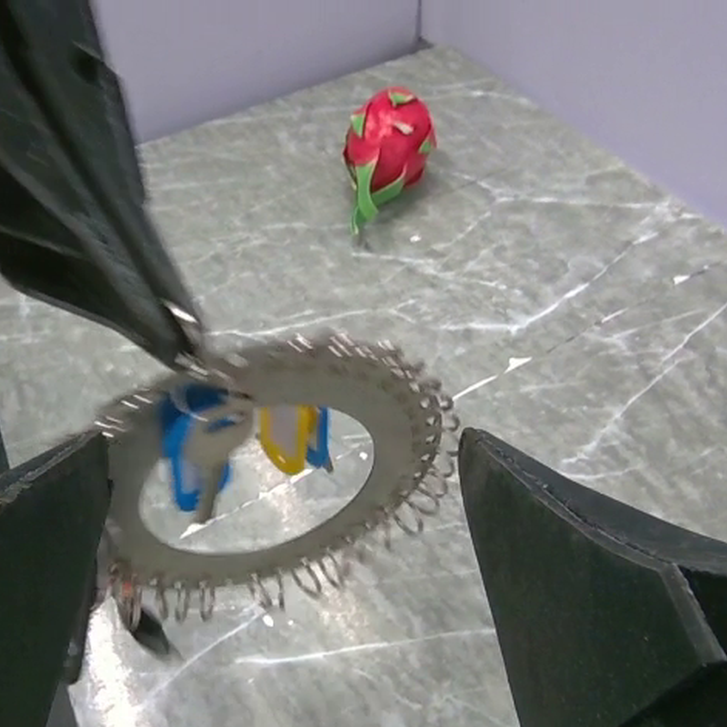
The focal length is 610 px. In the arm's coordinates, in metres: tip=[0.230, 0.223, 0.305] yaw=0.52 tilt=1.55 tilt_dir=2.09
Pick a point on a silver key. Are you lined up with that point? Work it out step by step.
Silver key: pixel (210, 443)
Where the gripper would land if lowered straight down: (325, 688)
Error right in the picture ≈ -0.025 m
Error up in the picture ≈ 0.018 m
Picture right, in the arm's axes = (cos(yaw), sin(yaw)) = (cos(0.52), sin(0.52)) = (0.868, 0.497)
Picture up, in the arm's axes = (-sin(yaw), cos(yaw)) = (-0.497, 0.868)
Move = error right × picture right + error up × picture up = -0.025 × (0.868, 0.497) + 0.018 × (-0.497, 0.868) = (-0.031, 0.003) m
Target = tip + move = (0.230, 0.223) + (-0.031, 0.003) = (0.199, 0.226) m
Length of the move = √((-0.031)² + 0.003²) = 0.031 m
Lined up (within 0.02 m)? 0.031 ≥ 0.02, so no
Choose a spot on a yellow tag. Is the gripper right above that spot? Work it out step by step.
Yellow tag: pixel (286, 425)
Where the gripper would land if lowered straight down: (325, 688)
Error right in the picture ≈ -0.002 m
Error up in the picture ≈ 0.029 m
Picture right, in the arm's axes = (cos(yaw), sin(yaw)) = (cos(0.52), sin(0.52)) = (0.868, 0.497)
Picture up, in the arm's axes = (-sin(yaw), cos(yaw)) = (-0.497, 0.868)
Move = error right × picture right + error up × picture up = -0.002 × (0.868, 0.497) + 0.029 × (-0.497, 0.868) = (-0.016, 0.024) m
Target = tip + move = (0.230, 0.223) + (-0.016, 0.024) = (0.214, 0.247) m
Length of the move = √((-0.016)² + 0.024²) = 0.029 m
Lined up (within 0.02 m)? 0.029 ≥ 0.02, so no
